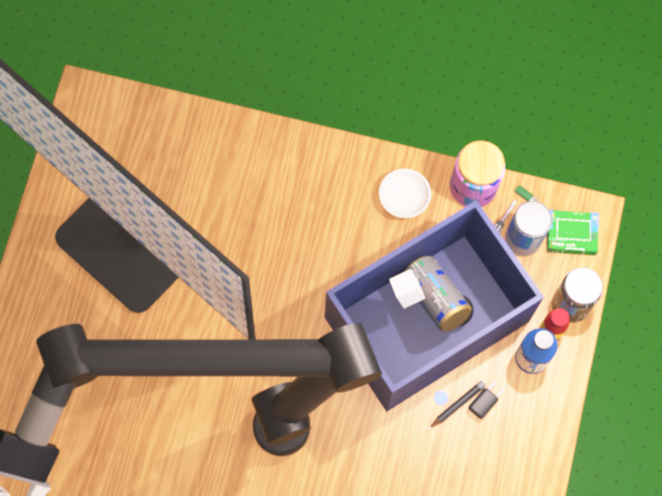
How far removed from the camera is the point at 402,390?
251.1 cm

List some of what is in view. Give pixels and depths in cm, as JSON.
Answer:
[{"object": "jar", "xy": [578, 293], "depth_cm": 256.5}]

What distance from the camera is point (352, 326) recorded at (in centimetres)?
225.8

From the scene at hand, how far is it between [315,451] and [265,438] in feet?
0.309

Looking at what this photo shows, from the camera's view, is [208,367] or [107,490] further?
[107,490]

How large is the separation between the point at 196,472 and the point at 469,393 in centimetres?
48.7

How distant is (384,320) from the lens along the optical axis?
2673 millimetres

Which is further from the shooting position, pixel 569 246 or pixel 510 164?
pixel 510 164

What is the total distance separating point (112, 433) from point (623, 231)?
1394 mm

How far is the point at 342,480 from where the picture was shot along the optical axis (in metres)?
2.593

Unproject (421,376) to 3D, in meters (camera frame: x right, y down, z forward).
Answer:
(0.148, 0.211, 2.497)

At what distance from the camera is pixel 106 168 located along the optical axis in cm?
226.4

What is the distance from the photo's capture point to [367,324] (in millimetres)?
2670

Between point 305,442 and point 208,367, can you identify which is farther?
point 305,442

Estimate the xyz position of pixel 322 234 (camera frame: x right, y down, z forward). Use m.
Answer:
(-0.015, -0.024, 2.719)

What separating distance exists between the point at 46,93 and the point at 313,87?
61.7 cm

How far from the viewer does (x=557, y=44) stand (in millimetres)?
3598

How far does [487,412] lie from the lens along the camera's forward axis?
8.587ft
